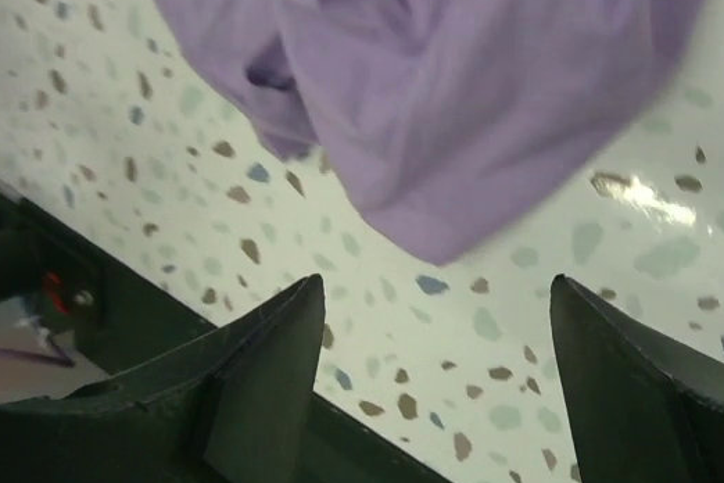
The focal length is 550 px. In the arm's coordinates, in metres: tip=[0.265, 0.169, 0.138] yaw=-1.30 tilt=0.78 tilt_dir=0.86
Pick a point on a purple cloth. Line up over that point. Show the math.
Purple cloth: pixel (455, 32)
Going straight down, the gripper lands at: (567, 201)
Error right in the picture ~ -0.040 m
Error up in the picture ~ 0.074 m
Picture right, in the arm's axes = (cos(yaw), sin(yaw)) = (cos(-1.30), sin(-1.30)) = (0.267, -0.964)
Picture up, in the arm's axes = (-sin(yaw), cos(yaw)) = (0.964, 0.267)
Move = error right * picture right + error up * picture up = -0.040 * (0.267, -0.964) + 0.074 * (0.964, 0.267) = (0.061, 0.058) m
Target = tip + move = (0.265, 0.169) + (0.061, 0.058) = (0.326, 0.227) m
Length of the move = sqrt(0.061**2 + 0.058**2) = 0.084 m
Already lined up (within 0.02 m)? 0.084 >= 0.02, so no
